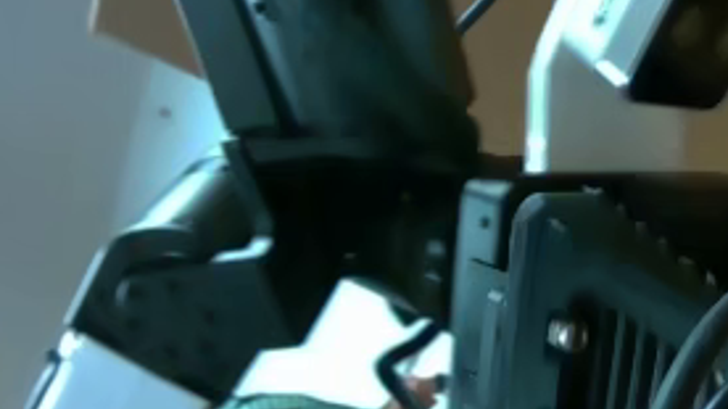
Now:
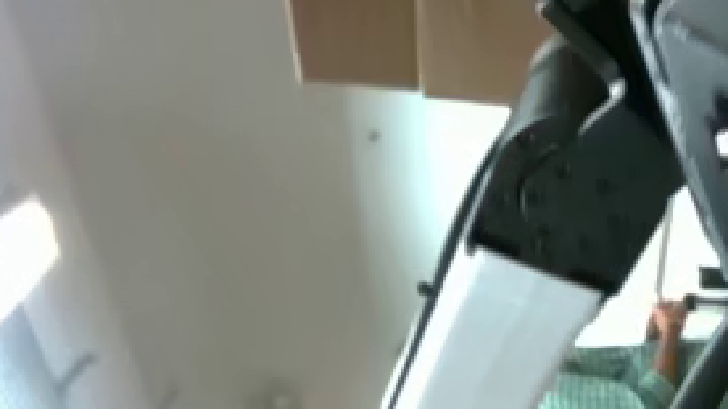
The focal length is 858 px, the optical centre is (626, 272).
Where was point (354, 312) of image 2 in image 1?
[73, 289]
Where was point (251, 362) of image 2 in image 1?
out of view
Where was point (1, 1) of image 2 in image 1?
out of view
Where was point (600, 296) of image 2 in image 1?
moved
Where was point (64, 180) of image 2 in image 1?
out of view
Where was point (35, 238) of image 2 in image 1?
out of view
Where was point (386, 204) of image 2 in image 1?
[153, 187]
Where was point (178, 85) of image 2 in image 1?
out of view
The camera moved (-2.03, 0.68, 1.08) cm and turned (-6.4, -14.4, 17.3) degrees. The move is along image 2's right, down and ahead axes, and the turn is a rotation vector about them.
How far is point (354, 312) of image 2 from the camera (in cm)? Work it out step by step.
Match in image 1: (73, 289)
Lens distortion: small
Corrected for the turn = (73, 289) rotated by (6.4, 14.4, -17.3) degrees = (352, 312)
Shift in x = 352 - 354 = -2 px, too small to triangulate
Estimated depth ~ 276.0 cm
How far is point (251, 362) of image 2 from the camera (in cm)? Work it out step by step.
Match in image 1: out of view, so can't triangulate
Estimated depth ~ 287.0 cm
